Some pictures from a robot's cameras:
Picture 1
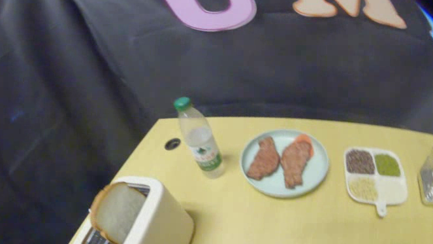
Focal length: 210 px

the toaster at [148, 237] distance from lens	0.248 m
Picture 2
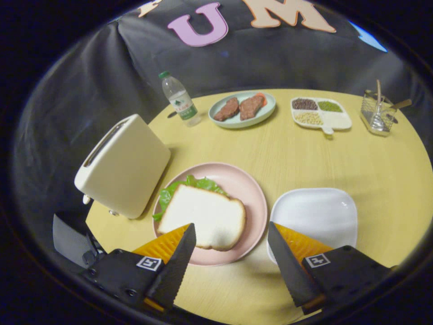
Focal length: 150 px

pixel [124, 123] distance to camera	0.278 m
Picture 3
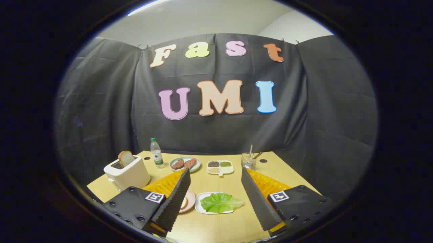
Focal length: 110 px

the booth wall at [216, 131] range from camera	0.955 m
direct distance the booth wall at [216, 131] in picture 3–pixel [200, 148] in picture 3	0.242 m
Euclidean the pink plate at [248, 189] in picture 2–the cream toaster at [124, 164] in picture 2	0.250 m
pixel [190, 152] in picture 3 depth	1.014 m
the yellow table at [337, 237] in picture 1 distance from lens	0.301 m
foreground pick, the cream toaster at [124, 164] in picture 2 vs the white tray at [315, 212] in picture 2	The white tray
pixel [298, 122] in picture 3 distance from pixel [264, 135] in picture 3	0.373 m
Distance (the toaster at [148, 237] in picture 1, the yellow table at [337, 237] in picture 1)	0.344 m
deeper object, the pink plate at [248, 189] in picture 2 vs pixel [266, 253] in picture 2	The pink plate at [248, 189] in picture 2
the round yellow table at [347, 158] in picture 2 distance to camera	0.214 m
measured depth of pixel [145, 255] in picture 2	0.075 m
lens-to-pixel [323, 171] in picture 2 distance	0.221 m
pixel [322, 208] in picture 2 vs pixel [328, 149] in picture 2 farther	Pixel [328, 149] in picture 2
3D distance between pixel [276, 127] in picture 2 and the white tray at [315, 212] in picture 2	0.259 m
